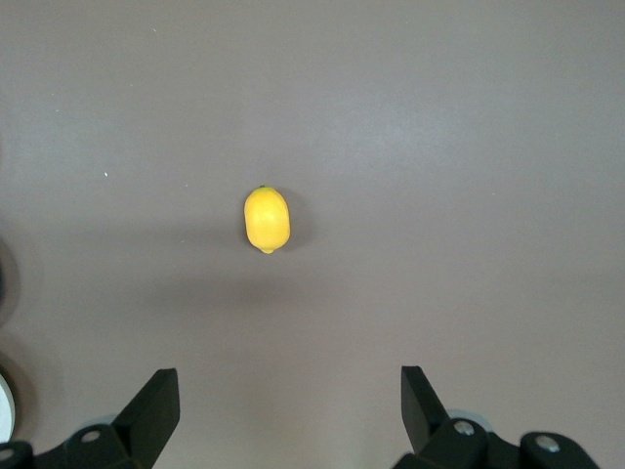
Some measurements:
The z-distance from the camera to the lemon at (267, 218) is 19.7 inches.
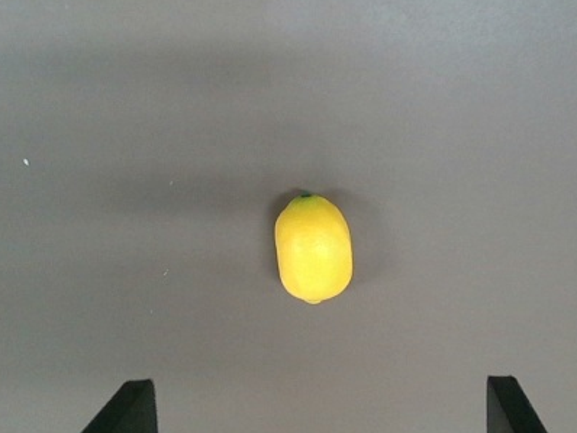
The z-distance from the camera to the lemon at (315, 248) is 17.1 inches.
